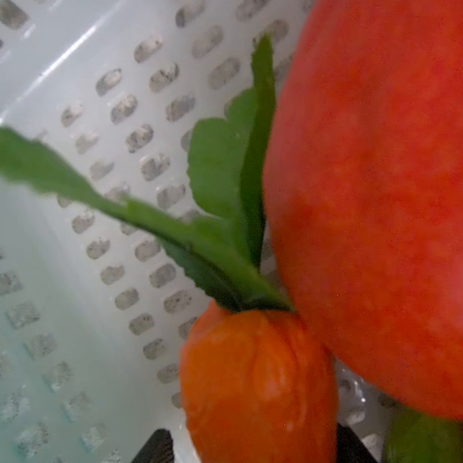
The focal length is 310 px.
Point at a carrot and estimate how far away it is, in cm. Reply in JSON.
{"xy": [258, 385], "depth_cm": 6.1}
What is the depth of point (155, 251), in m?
0.10
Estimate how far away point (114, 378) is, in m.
0.11
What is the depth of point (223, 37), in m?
0.09
